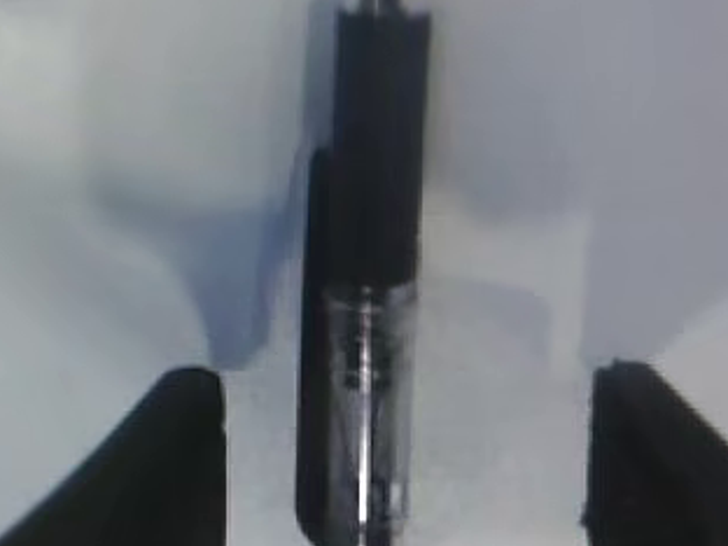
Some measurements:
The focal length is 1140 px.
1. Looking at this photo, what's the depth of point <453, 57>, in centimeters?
The camera is 12.4 cm from point <453, 57>.
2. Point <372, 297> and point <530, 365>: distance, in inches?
It's about 0.9 in.
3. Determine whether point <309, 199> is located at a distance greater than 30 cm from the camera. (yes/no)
No.
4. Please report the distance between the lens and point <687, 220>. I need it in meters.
Somewhere near 0.129 m.
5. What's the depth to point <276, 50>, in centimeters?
About 12.6 cm.
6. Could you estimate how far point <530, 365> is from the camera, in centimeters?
Roughly 13.7 cm.
